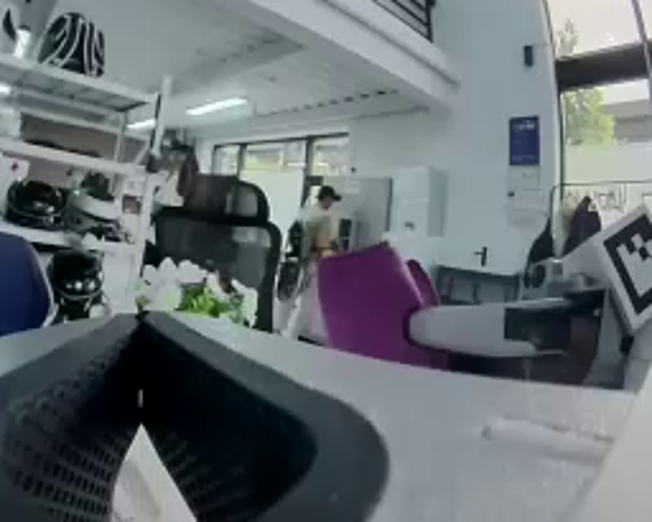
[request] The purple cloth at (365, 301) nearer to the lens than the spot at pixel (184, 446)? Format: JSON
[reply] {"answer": false}
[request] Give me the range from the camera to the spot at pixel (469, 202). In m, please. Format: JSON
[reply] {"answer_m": 3.914}
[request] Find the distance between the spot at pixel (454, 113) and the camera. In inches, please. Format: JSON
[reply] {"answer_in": 155.9}
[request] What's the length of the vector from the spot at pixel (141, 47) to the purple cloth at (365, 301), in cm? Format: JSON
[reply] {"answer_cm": 394.5}
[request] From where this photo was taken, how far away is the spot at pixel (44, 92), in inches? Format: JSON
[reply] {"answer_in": 68.5}
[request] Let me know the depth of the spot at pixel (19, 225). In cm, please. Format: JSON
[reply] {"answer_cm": 153.6}
